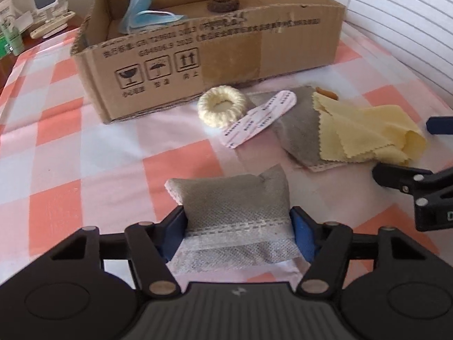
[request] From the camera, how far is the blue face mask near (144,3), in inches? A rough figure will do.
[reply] 11 inches
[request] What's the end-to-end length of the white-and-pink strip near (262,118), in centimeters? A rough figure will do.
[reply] 7 centimeters
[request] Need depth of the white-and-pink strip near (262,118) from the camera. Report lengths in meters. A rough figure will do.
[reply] 0.20 meters
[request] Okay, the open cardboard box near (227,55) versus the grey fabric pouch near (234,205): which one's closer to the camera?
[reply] the grey fabric pouch
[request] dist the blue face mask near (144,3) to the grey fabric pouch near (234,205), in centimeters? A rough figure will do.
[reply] 29 centimeters
